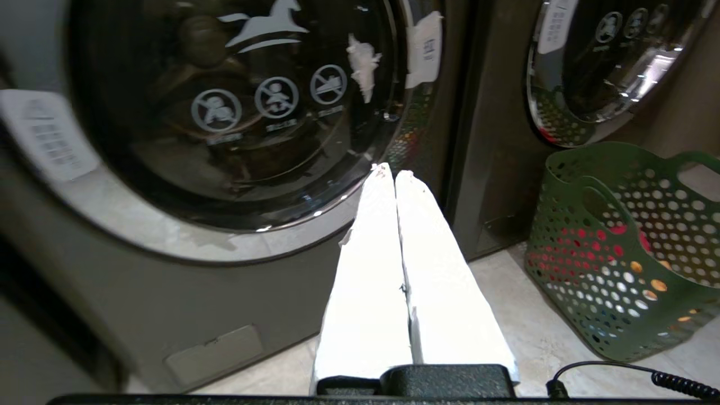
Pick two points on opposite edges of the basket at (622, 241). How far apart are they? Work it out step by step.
Actual size ≈ 48.6 cm
Edges: (622, 142), (622, 361)
Size in pixels = 361 - 142 = 219 px
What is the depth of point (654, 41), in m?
0.773
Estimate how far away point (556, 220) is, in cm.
79.6
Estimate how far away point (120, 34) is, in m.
0.367
